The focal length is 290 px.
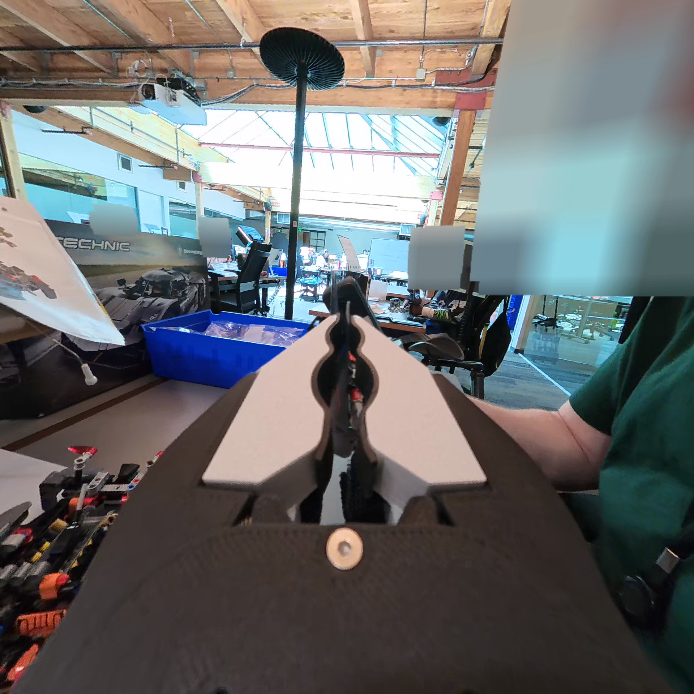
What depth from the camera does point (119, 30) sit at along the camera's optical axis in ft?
11.601

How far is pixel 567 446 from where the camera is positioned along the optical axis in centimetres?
37.1

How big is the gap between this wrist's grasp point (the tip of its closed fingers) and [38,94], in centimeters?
715.9

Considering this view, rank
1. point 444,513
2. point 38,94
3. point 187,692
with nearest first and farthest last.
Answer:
point 187,692 < point 444,513 < point 38,94

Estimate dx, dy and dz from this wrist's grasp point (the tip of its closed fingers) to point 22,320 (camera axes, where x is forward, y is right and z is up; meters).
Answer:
(0.121, -0.304, 0.010)

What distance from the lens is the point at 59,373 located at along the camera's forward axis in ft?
1.360

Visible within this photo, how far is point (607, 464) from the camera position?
0.308 meters

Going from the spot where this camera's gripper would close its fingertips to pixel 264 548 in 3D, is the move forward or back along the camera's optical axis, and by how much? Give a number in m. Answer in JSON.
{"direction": "back", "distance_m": 0.102}

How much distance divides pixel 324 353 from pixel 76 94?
6.736m

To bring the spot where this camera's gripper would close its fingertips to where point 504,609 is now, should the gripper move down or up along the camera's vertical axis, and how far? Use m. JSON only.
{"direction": "down", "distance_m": 0.054}

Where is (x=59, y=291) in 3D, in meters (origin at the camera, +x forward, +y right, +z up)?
(0.335, -0.330, 0.064)

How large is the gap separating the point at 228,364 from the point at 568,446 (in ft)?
1.730

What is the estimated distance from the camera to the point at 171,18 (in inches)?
132.32

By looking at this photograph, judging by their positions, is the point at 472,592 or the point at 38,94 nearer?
the point at 472,592

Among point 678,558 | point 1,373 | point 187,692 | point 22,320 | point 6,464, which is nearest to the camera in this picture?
point 187,692

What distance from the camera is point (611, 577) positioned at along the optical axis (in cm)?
26.0

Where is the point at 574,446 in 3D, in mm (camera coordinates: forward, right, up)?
(372, 290, -128)

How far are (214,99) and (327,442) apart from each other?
5.406 m

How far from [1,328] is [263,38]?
1709mm

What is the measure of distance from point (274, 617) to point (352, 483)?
0.541 feet

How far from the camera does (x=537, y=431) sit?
38.0 centimetres

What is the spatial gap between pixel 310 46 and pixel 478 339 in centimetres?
183.2

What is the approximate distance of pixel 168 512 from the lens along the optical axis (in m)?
0.058

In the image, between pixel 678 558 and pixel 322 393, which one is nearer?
pixel 322 393

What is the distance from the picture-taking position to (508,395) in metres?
2.674

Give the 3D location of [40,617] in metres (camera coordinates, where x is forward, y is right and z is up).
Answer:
(0.170, -0.179, -0.158)
